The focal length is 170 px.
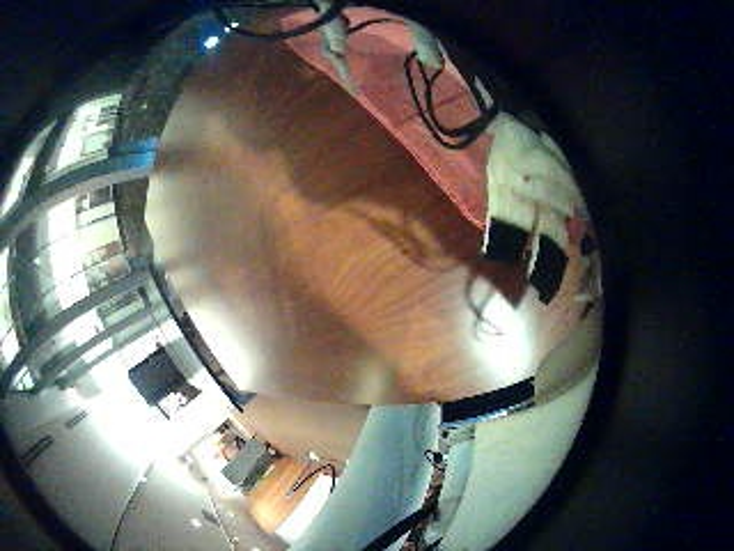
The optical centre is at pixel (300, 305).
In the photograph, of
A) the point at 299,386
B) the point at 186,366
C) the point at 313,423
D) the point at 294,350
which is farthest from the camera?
the point at 313,423

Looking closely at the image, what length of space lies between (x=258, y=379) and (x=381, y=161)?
15.39 inches

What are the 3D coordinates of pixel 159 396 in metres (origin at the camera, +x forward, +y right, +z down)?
(3.368, -3.634, 2.380)

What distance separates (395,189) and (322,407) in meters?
2.051

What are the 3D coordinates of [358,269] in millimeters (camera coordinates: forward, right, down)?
(134, 50, -29)

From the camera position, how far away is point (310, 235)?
144mm

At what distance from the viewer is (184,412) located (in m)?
4.717

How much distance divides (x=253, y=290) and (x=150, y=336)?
4963 millimetres

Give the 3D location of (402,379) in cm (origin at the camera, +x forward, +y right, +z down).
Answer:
(15.4, 10.9, 7.8)

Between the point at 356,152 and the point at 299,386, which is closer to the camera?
the point at 356,152

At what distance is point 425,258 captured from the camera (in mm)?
102

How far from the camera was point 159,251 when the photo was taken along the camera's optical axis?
1.237 ft

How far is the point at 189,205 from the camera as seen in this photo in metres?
0.221

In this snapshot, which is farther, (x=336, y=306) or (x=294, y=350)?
(x=294, y=350)

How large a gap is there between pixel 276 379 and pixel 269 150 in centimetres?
33.0

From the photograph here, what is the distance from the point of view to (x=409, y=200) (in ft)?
0.300

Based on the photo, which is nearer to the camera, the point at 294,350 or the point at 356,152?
the point at 356,152

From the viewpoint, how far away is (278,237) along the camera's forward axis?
16.2 centimetres

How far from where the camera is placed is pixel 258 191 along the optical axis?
15.0 cm

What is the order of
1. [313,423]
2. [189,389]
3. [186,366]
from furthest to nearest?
[189,389] > [313,423] > [186,366]

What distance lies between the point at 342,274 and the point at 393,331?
0.068m

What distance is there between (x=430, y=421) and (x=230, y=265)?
3.970 ft

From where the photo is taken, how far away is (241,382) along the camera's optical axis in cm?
41.5
